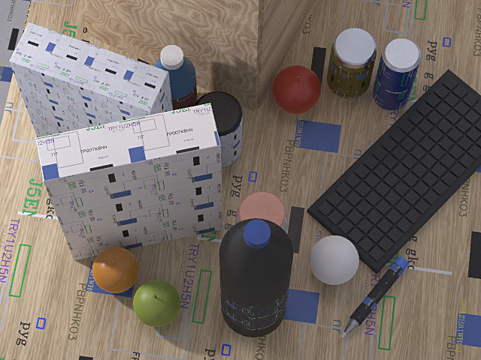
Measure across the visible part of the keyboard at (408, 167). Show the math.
True size ≈ 13.1 cm
Edges: (378, 138), (444, 203)
Size in pixels = √((444 − 378)² + (203 − 138)²) = 93 px
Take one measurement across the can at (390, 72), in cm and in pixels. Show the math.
True size ≈ 5.1 cm
Edges: (378, 69), (414, 78)
Size in pixels = √((414 − 378)² + (78 − 69)²) = 37 px
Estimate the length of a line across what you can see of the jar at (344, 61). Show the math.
True size ≈ 6.1 cm
Edges: (329, 58), (373, 67)
Size in pixels = √((373 − 329)² + (67 − 58)²) = 45 px
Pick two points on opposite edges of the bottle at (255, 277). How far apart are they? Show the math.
True size ≈ 8.4 cm
Edges: (220, 277), (289, 277)
Size in pixels = 289 − 220 = 69 px
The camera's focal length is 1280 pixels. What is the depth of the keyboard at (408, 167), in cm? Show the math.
Depth = focal length × true size ÷ size in pixels = 1280 × 13.1 ÷ 93 = 180.3 cm
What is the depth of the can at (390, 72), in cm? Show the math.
Depth = focal length × true size ÷ size in pixels = 1280 × 5.1 ÷ 37 = 176.4 cm
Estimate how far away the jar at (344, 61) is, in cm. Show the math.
Depth = focal length × true size ÷ size in pixels = 1280 × 6.1 ÷ 45 = 173.5 cm
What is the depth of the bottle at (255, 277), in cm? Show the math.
Depth = focal length × true size ÷ size in pixels = 1280 × 8.4 ÷ 69 = 155.8 cm
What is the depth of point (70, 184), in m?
1.499
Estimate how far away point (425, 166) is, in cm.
179.3
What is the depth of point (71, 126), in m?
1.676
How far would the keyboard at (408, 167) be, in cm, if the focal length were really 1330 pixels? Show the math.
Depth = focal length × true size ÷ size in pixels = 1330 × 13.1 ÷ 93 = 187.3 cm
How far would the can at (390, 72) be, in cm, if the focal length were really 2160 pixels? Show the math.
Depth = focal length × true size ÷ size in pixels = 2160 × 5.1 ÷ 37 = 297.7 cm
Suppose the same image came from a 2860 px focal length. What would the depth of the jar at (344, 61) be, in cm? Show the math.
Depth = focal length × true size ÷ size in pixels = 2860 × 6.1 ÷ 45 = 387.7 cm
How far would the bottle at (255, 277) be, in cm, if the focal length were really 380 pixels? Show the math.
Depth = focal length × true size ÷ size in pixels = 380 × 8.4 ÷ 69 = 46.3 cm
